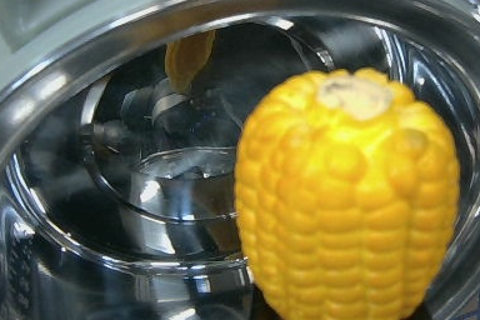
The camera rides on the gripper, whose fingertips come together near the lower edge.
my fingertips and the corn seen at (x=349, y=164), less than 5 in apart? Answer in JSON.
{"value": true}
